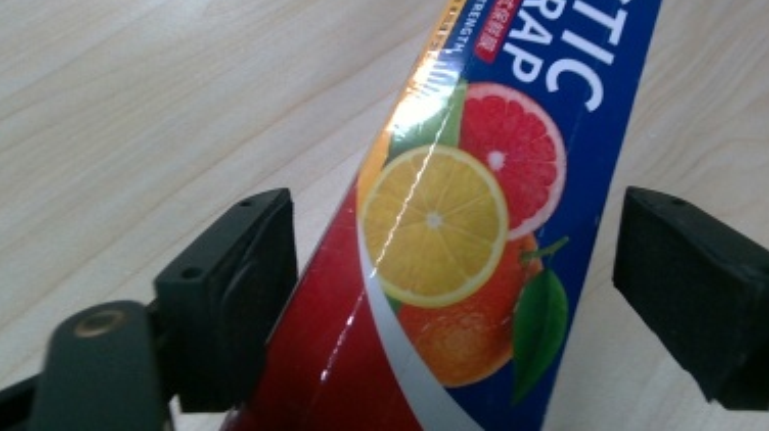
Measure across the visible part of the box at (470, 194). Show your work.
True size ≈ 4.9 cm
Endpoints: (374, 145), (590, 256)
Size in the image = √((590 - 374)² + (256 - 145)²) = 243 px
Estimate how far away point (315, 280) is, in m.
0.076
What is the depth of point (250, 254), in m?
0.073
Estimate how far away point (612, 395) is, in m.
0.131
